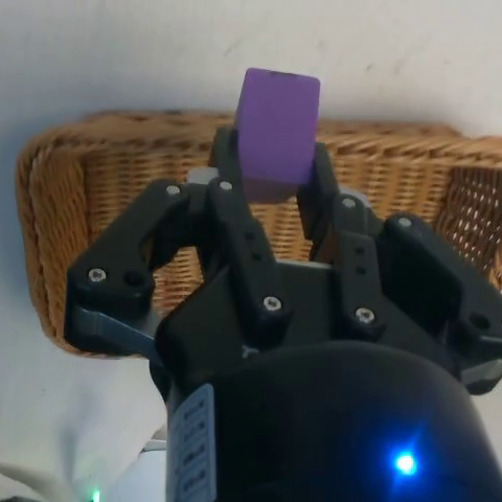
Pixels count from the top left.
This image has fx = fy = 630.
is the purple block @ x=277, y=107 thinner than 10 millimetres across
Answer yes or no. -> No.
